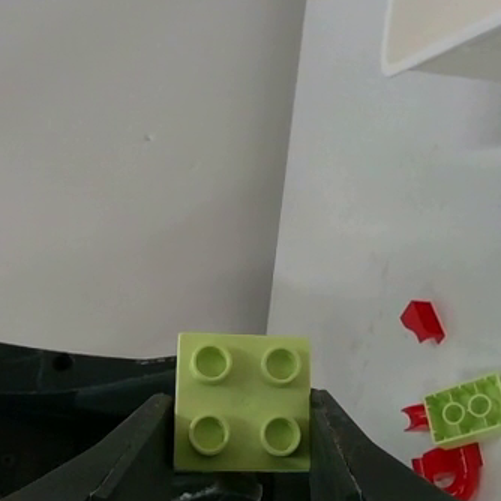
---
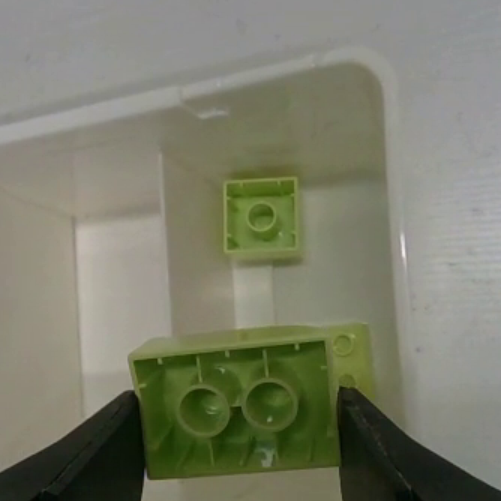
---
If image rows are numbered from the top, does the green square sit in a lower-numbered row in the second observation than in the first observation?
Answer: yes
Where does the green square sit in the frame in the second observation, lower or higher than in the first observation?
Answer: higher
